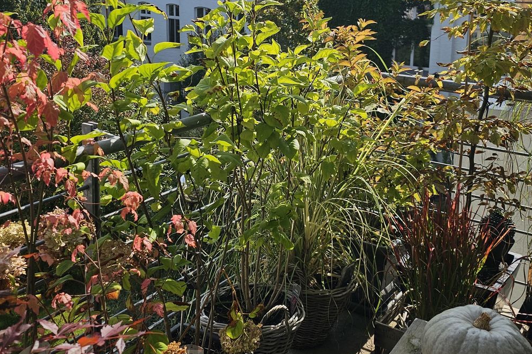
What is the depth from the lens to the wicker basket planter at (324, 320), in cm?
272.1
